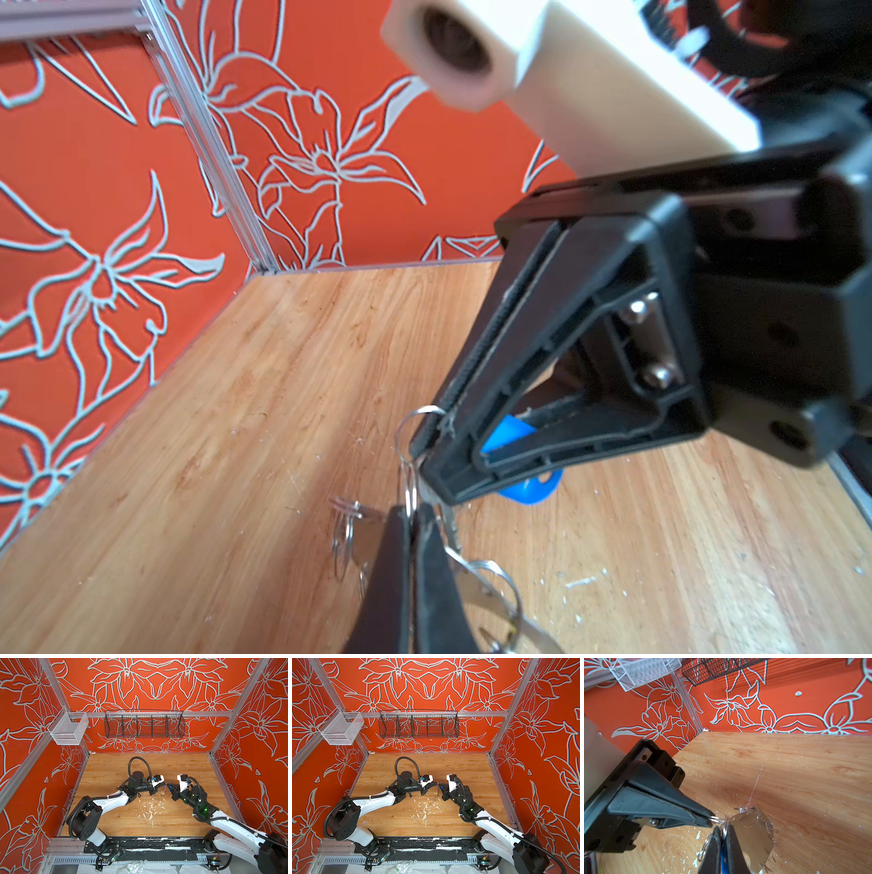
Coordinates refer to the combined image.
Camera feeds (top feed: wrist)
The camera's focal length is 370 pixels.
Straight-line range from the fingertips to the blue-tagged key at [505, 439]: 4 cm.
